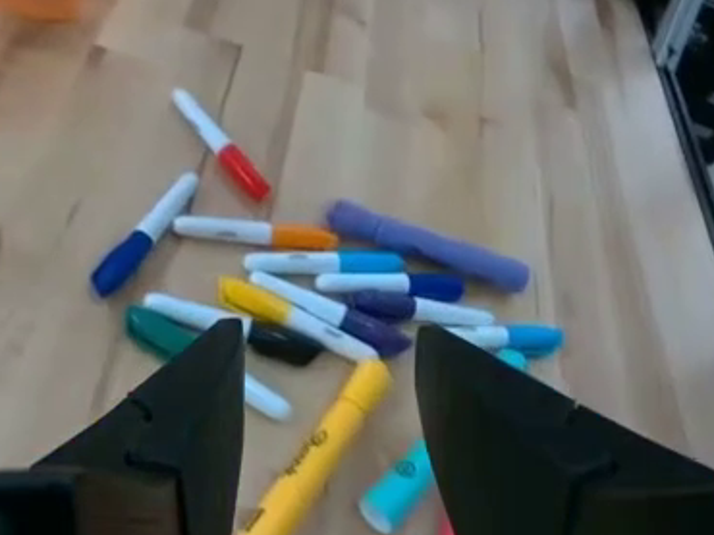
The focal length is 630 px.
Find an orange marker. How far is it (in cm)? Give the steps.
Location: (290, 236)
Edges: (174, 226), (339, 240)
Apparent size = sqrt((339 - 174)^2 + (240 - 226)^2) = 166 px
Physical size ≈ 8.8 cm
Distance = focal length * physical size / apparent size = 630 * 8.8 / 166 = 33.4 cm
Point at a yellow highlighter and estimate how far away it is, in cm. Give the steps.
Location: (244, 296)
Edges: (218, 286), (378, 355)
Apparent size = sqrt((378 - 218)^2 + (355 - 286)^2) = 174 px
Physical size ≈ 8.4 cm
Distance = focal length * physical size / apparent size = 630 * 8.4 / 174 = 30.4 cm
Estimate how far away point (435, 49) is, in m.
0.479
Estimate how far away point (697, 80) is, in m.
0.682
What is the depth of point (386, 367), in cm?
31.3
